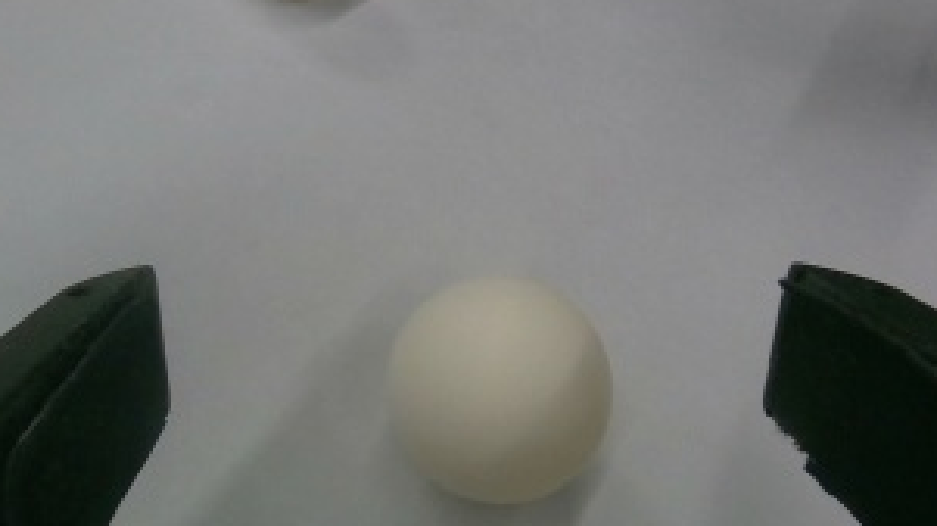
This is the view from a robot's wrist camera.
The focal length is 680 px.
Input: What's the actual width across the table tennis ball at <499, 384>?
Output: around 3.8 cm
Input: How far is the table tennis ball at <499, 384> from where the picture was taken?
Output: around 10.7 cm
